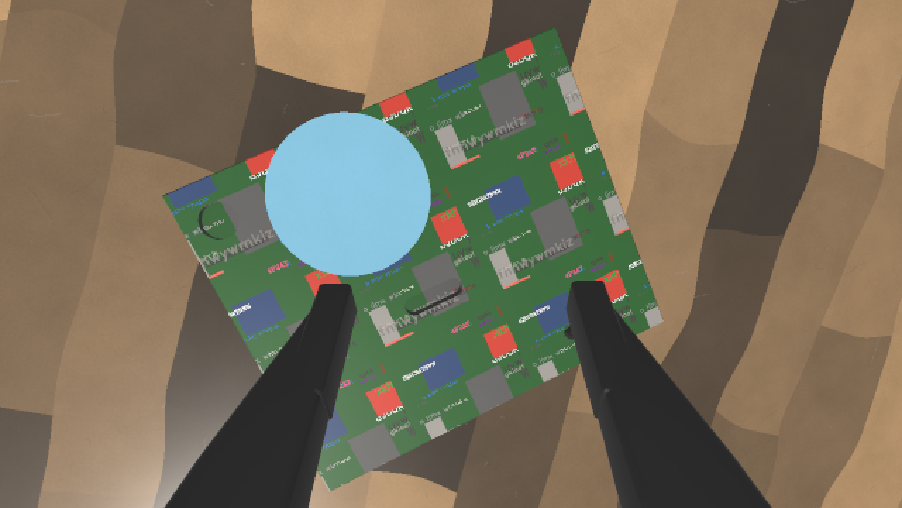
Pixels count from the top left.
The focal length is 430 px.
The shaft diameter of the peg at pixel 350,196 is 5 cm.
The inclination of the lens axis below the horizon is 79 deg.
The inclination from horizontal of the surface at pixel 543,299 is 0 deg.
